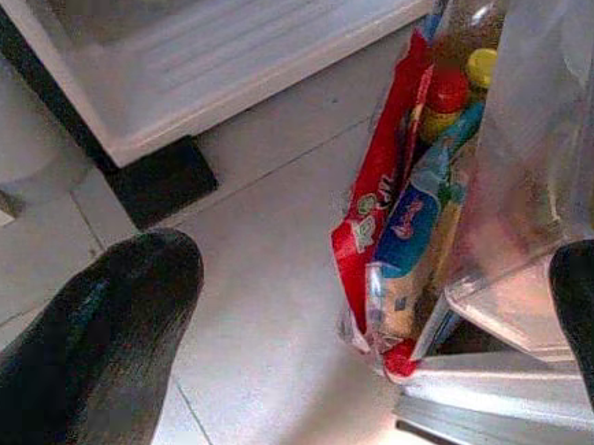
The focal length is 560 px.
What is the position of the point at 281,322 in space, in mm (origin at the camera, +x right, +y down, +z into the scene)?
(-18, 121, 673)

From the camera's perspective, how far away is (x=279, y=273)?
0.687m

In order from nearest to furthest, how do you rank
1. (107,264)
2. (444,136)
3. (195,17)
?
(107,264) < (444,136) < (195,17)

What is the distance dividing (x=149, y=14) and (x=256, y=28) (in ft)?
0.409

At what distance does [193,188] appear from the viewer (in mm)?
683

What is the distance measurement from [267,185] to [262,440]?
0.306 metres

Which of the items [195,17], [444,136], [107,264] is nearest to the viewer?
[107,264]

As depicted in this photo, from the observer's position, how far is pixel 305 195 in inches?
27.98

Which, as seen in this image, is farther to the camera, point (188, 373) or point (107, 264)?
point (188, 373)

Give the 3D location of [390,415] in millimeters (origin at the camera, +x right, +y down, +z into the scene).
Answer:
(112, 229, 650)

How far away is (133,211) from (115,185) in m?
0.038

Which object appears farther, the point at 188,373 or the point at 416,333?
the point at 188,373

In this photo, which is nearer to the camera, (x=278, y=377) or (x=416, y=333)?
(x=416, y=333)

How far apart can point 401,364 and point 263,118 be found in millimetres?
399

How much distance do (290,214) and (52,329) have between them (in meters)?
0.636

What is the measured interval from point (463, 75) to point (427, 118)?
0.045 metres

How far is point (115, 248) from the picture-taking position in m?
0.085

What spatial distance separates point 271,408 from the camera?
648 mm

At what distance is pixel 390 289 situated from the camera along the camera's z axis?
38.5 cm

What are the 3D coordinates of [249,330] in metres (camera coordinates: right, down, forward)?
(-0.056, 0.130, 0.668)

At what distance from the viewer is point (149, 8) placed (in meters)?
0.600

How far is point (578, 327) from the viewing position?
89 millimetres

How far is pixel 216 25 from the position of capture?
643 mm
